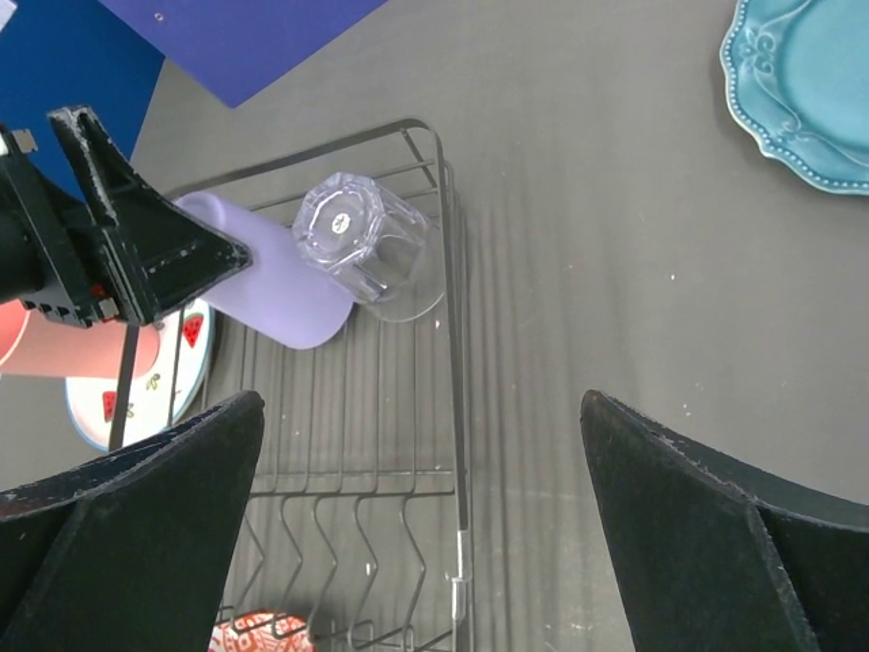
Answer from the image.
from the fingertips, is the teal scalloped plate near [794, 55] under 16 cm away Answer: No.
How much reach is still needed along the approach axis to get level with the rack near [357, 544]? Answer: Around 0.050 m.
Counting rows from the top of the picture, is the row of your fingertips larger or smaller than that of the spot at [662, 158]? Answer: Larger.
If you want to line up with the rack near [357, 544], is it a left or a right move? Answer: Left.
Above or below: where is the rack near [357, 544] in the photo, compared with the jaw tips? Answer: Below.
